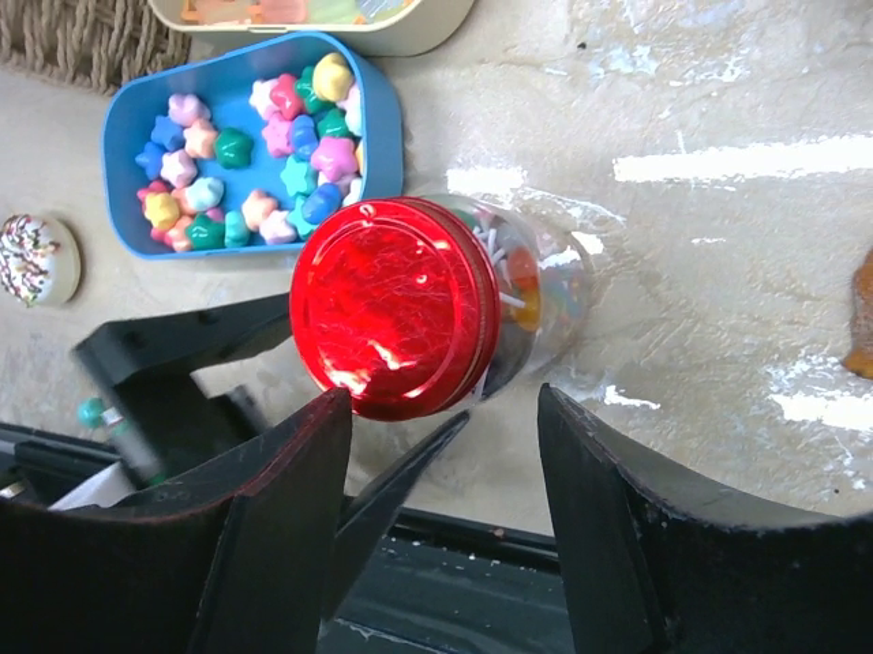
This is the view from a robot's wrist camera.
How far do the fingertips need to slide left or right to match up with the red lid at (396, 300)? A rough figure will do.

12 millimeters left

distance left right from fingers to the blue tray at (220, 81)? A rough figure will do.

127 millimeters left

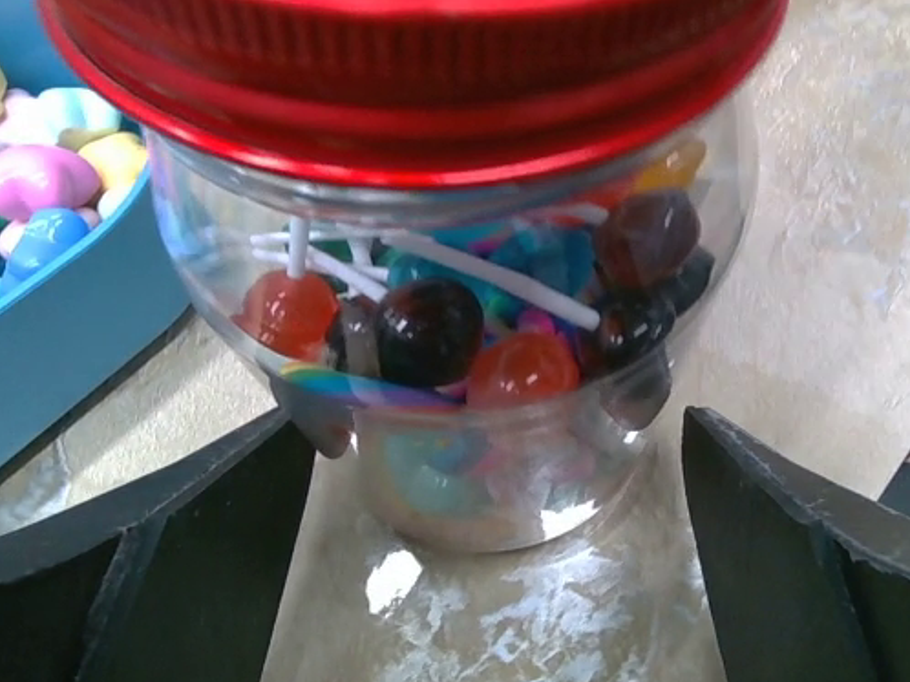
How far do the fingertips need to slide left or right to match up with the blue tray at (17, 372)? A rough figure will do.

95 millimeters left

